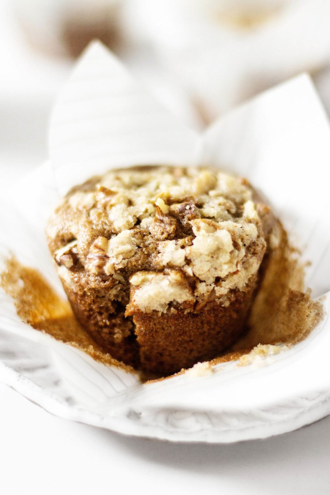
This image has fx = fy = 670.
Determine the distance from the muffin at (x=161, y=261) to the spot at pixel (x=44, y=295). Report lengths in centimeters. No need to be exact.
6

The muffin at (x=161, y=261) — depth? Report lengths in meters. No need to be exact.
0.22

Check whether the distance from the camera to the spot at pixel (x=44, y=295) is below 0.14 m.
No.

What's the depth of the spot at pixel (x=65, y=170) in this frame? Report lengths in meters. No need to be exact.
0.28

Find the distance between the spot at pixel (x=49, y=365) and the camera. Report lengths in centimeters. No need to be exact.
21

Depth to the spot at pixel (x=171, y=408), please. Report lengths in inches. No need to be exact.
8

